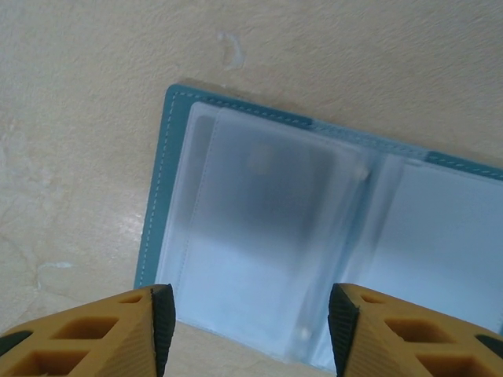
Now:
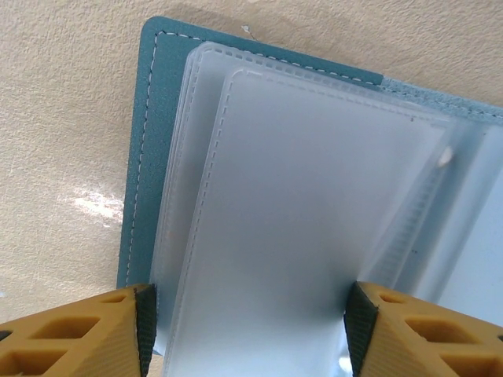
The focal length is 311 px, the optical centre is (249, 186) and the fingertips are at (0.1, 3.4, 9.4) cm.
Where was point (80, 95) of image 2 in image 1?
[124, 130]
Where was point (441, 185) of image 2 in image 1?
[361, 195]
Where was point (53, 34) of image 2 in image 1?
[109, 94]
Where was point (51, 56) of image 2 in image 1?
[108, 107]
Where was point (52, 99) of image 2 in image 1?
[107, 133]
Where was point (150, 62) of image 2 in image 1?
[169, 110]
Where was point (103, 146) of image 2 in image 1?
[136, 162]
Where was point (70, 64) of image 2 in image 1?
[118, 111]
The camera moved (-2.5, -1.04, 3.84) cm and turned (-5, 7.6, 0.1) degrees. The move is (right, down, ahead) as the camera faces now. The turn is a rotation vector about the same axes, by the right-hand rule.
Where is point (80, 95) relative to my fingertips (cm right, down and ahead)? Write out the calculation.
Match in image 1: (124, 130)
Lens distortion: small, but there's too little parallax to triangulate reliably
Depth ≈ 8.4 cm
Right of the camera = (x - centre x) * depth / focal length = (80 - 249) * 8.4 / 311 = -4.6 cm
Down from the camera = (y - centre y) * depth / focal length = (95 - 186) * 8.4 / 311 = -2.5 cm
Offset = (right, down, depth) - fingertips = (-4.6, -2.5, 8.4) - (0.1, 3.4, 9.4) = (-4.7, -5.9, -1.0) cm
If I closed now, would that point be between the fingertips? no
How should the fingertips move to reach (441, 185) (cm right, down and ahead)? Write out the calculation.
Match in image 1: (361, 195)
Lens distortion: small
Corrected for the turn = (361, 195) rotated by (5, -7.6, -0.1) degrees = (316, 168)
Disparity in x = 316 - 441 = -125 px
Pixels from centre = 316 - 249 = 67 px
Depth = (focal length * move right - pixels from centre * move ahead) / disparity = (311 * (-2.5) - 67 * 3.84) / (-125) = (-777.5 - 257.28) / (-125) = -1034.78 / (-125) = 8.3 cm
Right of the camera = (x - centre x) * depth / focal length = (441 - 249) * 8.3 / 311 = 5.1 cm
Down from the camera = (y - centre y) * depth / focal length = (185 - 186) * 8.3 / 311 = 0.0 cm
Offset = (right, down, depth) - fingertips = (5.1, 0.0, 8.3) - (0.1, 3.4, 9.4) = (5.0, -3.4, -1.1) cm
If I closed now, would that point be between the fingertips? no
